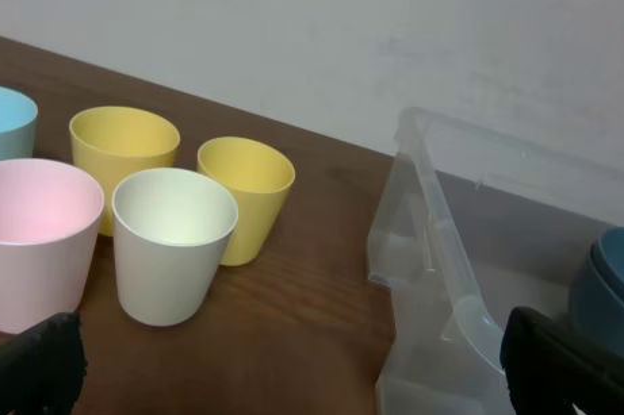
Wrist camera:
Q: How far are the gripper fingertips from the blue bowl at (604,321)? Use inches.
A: 13.4 inches
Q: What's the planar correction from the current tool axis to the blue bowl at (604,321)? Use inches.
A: right: 9.5 inches, down: 6.6 inches
